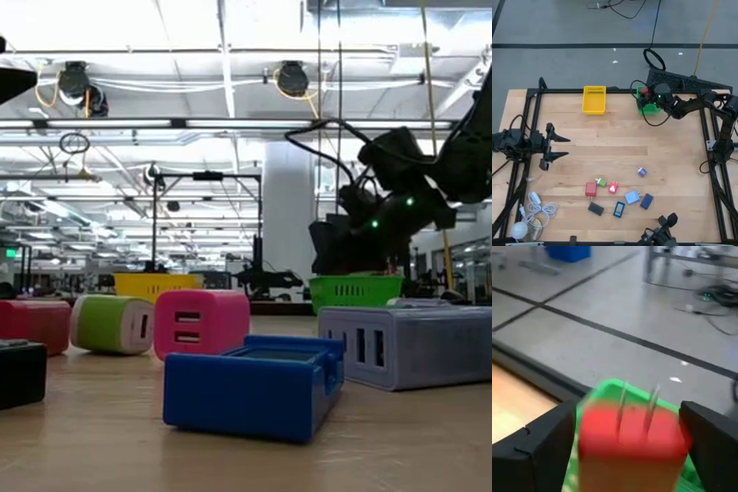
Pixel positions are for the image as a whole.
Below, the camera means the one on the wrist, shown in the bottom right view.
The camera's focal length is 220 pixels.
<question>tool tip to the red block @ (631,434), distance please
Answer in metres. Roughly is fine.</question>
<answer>0.02 m</answer>
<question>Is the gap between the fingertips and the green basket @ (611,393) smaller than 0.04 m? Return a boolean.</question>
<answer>true</answer>
